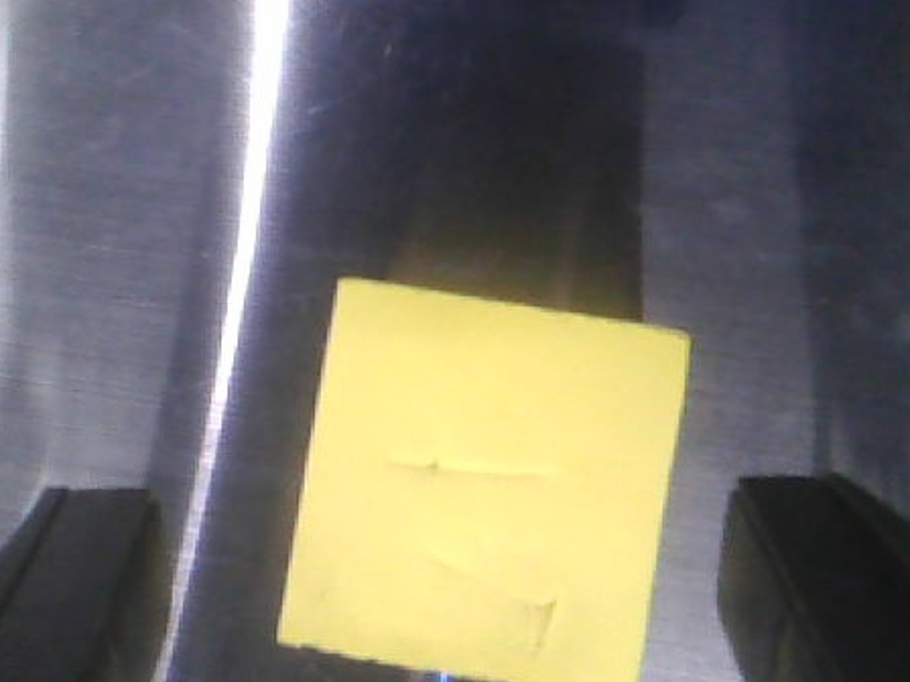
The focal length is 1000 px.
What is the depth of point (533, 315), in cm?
16.3
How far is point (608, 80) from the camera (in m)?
0.220
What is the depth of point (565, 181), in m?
0.220
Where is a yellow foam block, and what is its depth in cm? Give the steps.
Location: (476, 538)
Opposite edges: (455, 672), (515, 308)
Span in pixels = √((515 − 455)² + (672 − 308)²) = 369 px
Actual span ≈ 5.9 cm
Depth = focal length × actual span / span in pixels = 1000 × 5.9 / 369 = 16.0 cm
